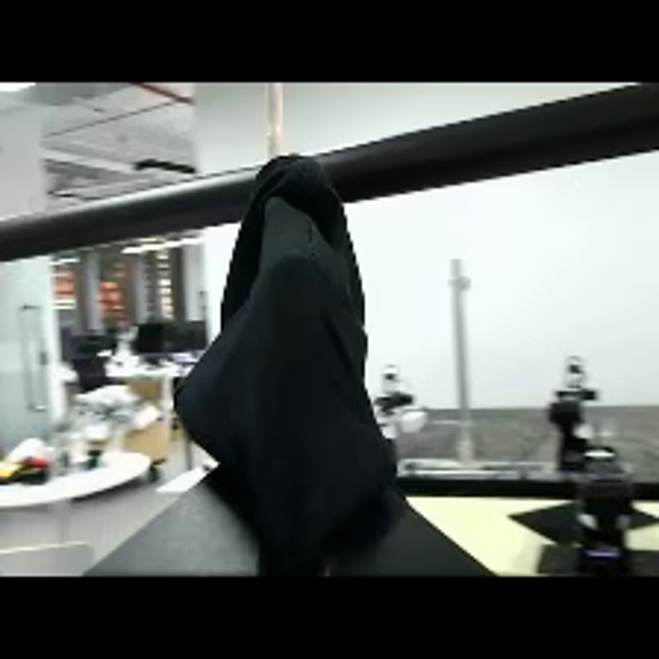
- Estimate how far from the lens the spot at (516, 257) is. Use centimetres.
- 314.7 centimetres
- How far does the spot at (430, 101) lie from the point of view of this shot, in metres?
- 3.241 metres
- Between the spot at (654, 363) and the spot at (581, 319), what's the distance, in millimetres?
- 361 millimetres
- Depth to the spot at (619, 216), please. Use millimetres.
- 3012 millimetres
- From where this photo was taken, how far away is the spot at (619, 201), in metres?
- 3.008 metres
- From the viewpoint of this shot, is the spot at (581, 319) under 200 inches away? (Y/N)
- Y
